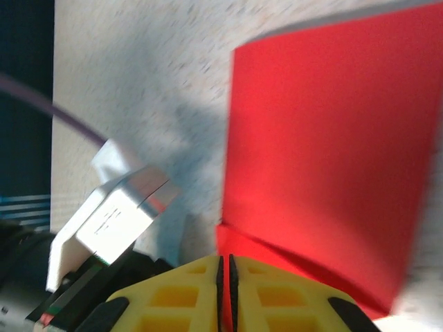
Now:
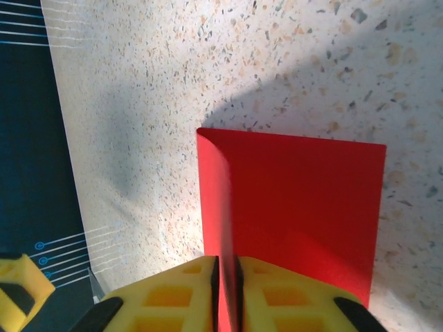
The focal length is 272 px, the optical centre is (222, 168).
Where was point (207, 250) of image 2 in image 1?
[228, 187]
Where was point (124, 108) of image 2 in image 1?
[148, 49]
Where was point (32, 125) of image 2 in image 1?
[17, 68]
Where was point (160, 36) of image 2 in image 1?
out of view
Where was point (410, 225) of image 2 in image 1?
out of view
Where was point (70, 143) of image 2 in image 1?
[57, 96]
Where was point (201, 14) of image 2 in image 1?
out of view
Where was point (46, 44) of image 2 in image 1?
out of view
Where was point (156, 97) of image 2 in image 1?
[197, 34]
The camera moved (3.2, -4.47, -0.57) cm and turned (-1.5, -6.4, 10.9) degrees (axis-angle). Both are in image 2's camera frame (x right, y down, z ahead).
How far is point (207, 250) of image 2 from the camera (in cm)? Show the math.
Match in image 1: (228, 187)
Lens distortion: small
Corrected for the turn = (228, 187) rotated by (1.5, 6.4, -10.9) degrees = (261, 176)
Parallax in y = 176 − 250 = -74 px
Pixels from centre = 176 − 168 = 8 px
Depth = (focal length × move down − pixels from centre × move ahead) / parallax = (272 × (-4.47) − 8 × (-0.57)) / (-74) = (-1215.84 − (-4.56)) / (-74) = -1211.28 / (-74) = 16.4 cm
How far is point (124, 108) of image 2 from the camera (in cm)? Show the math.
Match in image 1: (148, 49)
Lens distortion: small
Corrected for the turn = (148, 49) rotated by (1.5, 6.4, -10.9) degrees = (158, 57)
Parallax in y = 57 − 108 = -51 px
Pixels from centre = 57 − 168 = -111 px
Depth = (focal length × move down − pixels from centre × move ahead) / parallax = (272 × (-4.47) − (-111) × (-0.57)) / (-51) = (-1215.84 − 63.27) / (-51) = -1279.11 / (-51) = 25.1 cm
